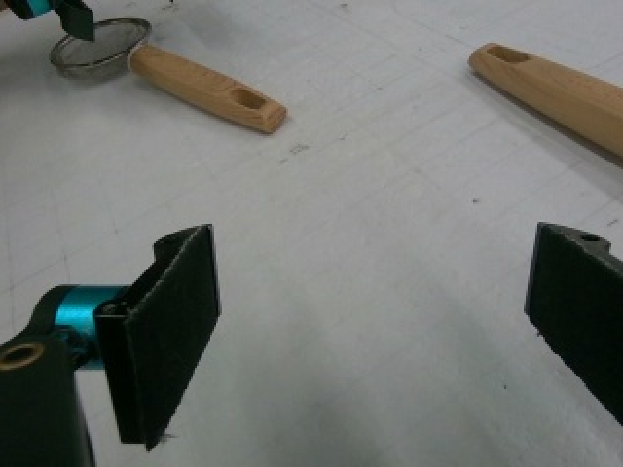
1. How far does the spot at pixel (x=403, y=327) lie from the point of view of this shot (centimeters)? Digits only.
13.2
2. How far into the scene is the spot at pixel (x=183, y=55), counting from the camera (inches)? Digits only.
11.3
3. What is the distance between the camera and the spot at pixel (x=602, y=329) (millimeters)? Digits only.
73
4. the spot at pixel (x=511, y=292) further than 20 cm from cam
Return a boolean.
False
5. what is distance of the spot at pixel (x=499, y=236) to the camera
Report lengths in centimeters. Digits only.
14.5
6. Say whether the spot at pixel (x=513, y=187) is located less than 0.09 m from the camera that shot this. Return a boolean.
False
